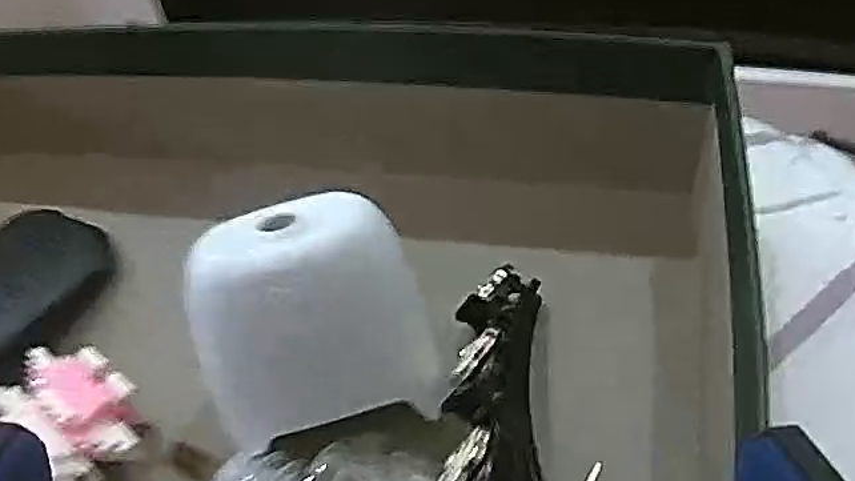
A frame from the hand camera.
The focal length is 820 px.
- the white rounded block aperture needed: 0.05m.
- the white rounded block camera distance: 0.17m.
